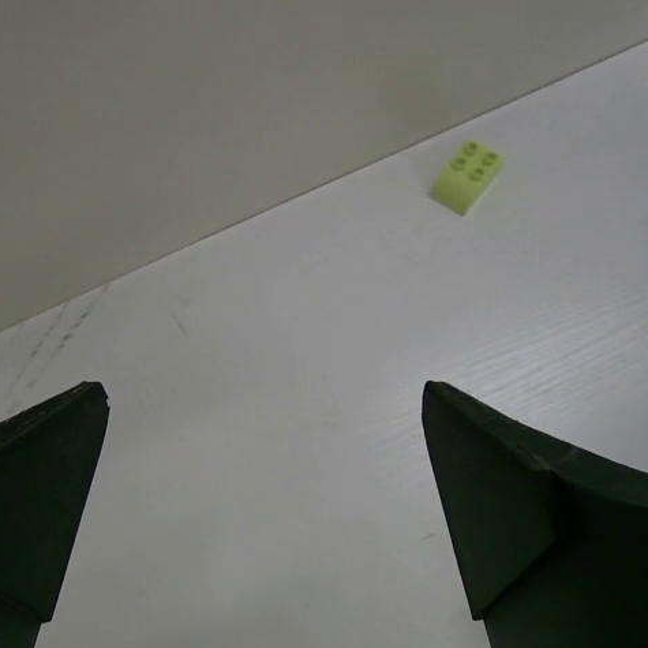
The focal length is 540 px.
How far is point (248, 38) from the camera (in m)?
0.280
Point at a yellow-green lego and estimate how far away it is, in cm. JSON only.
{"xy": [475, 167], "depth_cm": 39.9}
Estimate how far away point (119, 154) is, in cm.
31.8
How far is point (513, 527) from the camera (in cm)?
9.2
